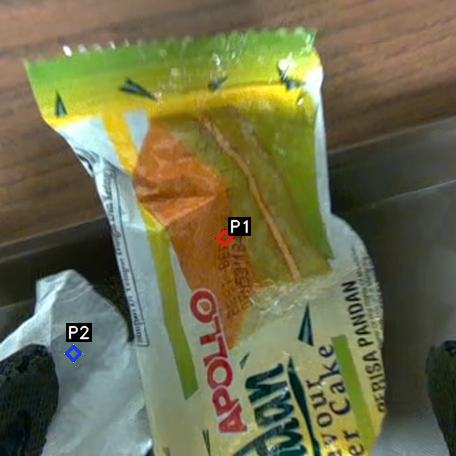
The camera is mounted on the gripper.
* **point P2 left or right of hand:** Left
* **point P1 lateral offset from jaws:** 0.2 cm left
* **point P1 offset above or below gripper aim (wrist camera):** 2.9 cm up
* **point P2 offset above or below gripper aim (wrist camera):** 0.5 cm up
